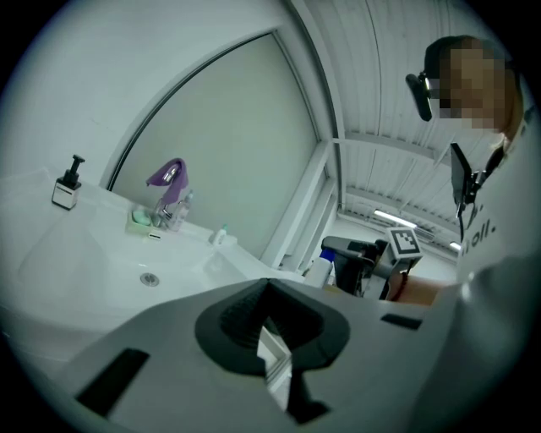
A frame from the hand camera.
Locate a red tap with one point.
no red tap in view
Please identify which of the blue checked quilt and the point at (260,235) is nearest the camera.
no blue checked quilt visible
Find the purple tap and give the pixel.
(168,178)
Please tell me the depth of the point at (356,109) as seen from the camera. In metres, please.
~1.17 m
